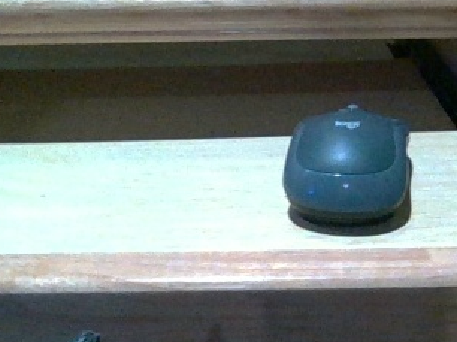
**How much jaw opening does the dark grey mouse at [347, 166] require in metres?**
roughly 0.057 m

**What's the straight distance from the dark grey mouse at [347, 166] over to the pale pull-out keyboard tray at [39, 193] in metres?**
roughly 0.159 m

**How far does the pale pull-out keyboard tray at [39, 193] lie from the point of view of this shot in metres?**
roughly 0.301 m

